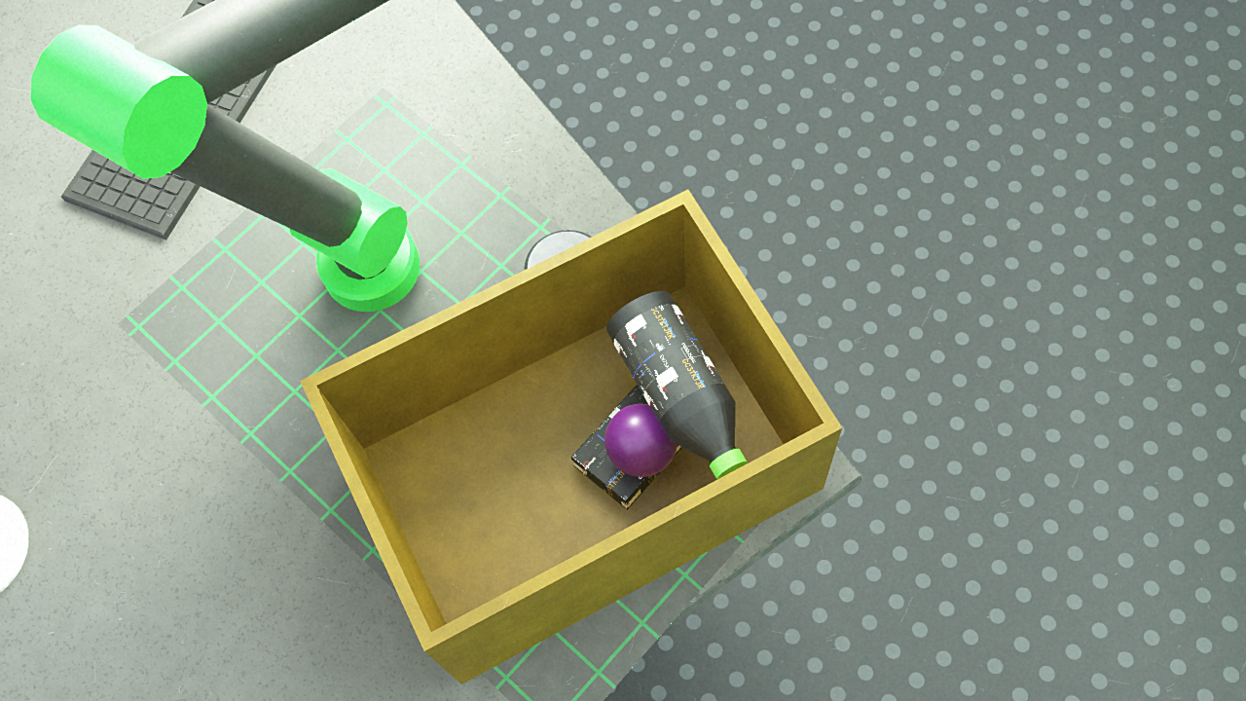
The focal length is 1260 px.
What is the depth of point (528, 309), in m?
1.151
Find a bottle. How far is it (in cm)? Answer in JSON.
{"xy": [677, 379], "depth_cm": 109.1}
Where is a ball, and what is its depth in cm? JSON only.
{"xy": [638, 442], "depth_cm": 111.9}
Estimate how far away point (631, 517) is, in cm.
118.8
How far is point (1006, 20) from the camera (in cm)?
236.9
